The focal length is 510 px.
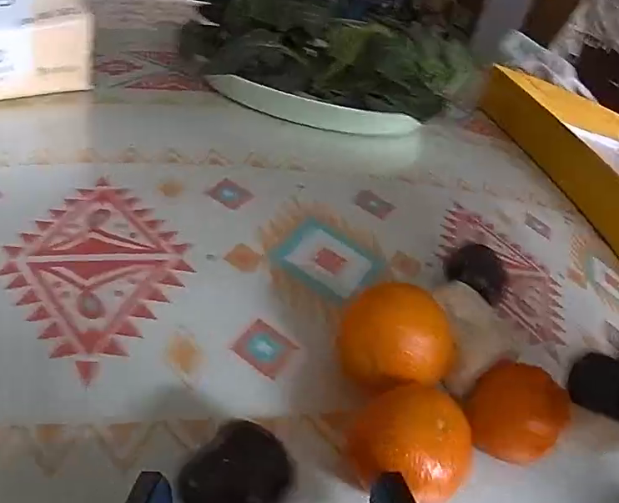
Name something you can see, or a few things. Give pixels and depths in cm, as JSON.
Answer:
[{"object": "dark round fruit", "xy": [234, 486], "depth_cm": 10.5}]

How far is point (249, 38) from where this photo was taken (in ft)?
0.963

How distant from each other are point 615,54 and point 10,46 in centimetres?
171.4

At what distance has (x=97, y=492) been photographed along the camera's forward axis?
0.113 metres

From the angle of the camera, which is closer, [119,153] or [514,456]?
[514,456]

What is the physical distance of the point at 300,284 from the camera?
19.5 cm

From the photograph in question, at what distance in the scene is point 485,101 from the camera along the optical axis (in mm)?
438

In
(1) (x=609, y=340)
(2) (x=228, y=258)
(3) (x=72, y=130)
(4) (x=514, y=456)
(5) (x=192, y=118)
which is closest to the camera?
(4) (x=514, y=456)

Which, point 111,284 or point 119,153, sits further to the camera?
point 119,153

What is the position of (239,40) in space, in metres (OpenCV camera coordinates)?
(-0.040, -0.130, 0.293)

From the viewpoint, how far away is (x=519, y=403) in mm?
139

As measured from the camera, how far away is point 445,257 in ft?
0.773

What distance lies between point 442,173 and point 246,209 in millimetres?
140

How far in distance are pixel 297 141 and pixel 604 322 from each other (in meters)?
0.194

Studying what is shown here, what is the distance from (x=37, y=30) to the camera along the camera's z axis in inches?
9.53

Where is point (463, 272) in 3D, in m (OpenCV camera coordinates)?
(0.062, 0.007, 0.200)

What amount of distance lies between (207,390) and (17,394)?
58 millimetres

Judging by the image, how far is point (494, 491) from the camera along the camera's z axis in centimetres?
14.3
